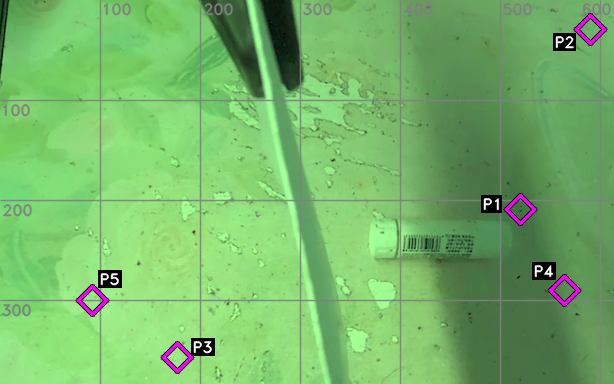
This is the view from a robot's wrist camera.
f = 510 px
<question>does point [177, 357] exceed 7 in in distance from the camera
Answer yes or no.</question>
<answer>yes</answer>
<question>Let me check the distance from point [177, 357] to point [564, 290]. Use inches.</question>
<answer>10.6</answer>
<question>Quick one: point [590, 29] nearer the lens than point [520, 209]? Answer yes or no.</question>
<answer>no</answer>
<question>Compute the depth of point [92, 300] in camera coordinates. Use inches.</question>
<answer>13.1</answer>
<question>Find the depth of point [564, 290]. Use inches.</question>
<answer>13.7</answer>
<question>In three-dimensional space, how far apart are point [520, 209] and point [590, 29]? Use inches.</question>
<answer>7.9</answer>
